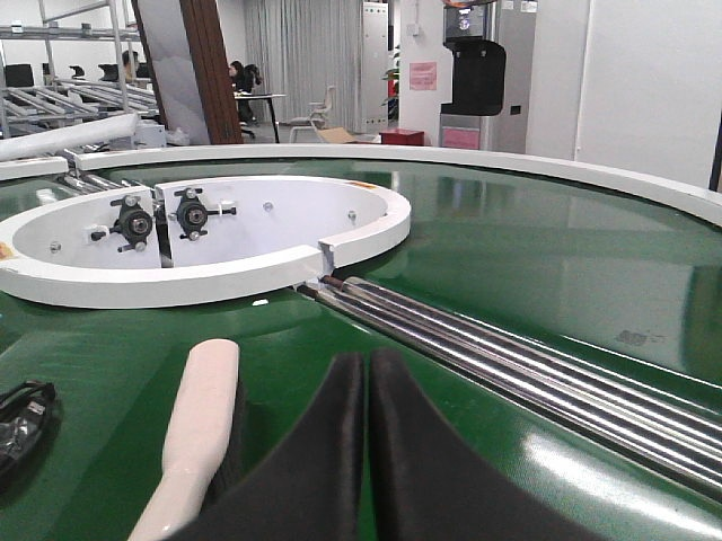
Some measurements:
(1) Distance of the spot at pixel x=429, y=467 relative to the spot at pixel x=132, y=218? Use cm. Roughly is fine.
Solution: 104
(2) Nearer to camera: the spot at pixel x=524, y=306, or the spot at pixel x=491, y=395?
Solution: spot at pixel x=491, y=395
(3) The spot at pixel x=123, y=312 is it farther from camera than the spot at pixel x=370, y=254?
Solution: no
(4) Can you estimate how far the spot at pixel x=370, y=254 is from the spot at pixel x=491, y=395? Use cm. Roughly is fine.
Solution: 34
